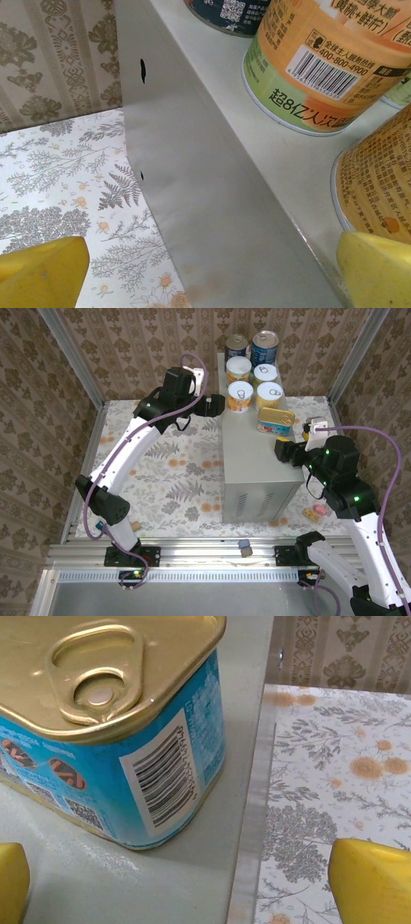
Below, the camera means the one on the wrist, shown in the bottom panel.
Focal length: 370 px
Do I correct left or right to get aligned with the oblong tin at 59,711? left
